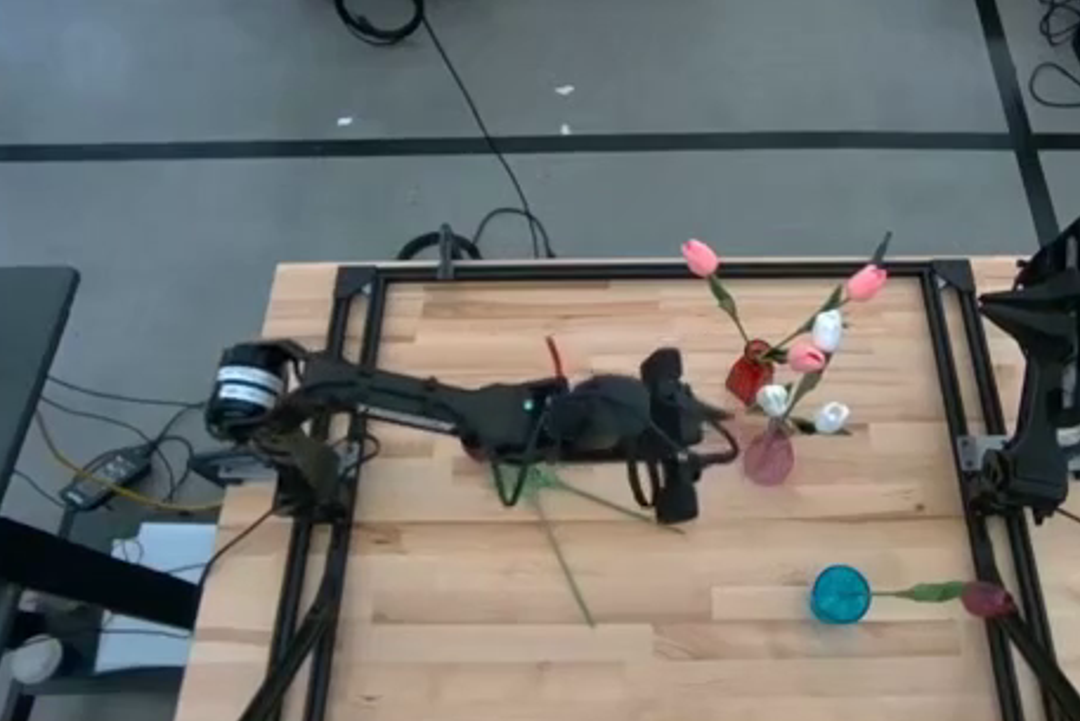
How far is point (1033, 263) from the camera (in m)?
0.944
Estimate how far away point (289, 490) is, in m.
0.887
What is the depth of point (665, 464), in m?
0.804
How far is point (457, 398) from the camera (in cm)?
71.8
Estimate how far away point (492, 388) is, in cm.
73.5
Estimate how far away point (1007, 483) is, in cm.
90.8
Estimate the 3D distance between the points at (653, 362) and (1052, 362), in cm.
38.7
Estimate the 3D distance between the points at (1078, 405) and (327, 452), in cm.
80.1
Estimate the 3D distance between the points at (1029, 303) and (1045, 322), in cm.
3.0
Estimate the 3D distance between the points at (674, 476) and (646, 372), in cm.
12.3
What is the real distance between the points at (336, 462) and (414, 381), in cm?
30.9
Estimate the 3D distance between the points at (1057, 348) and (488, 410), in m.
0.514
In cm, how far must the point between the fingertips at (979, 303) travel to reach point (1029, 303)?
4.5
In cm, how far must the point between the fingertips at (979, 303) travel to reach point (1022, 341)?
5.2
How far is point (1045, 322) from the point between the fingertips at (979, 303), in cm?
5.5
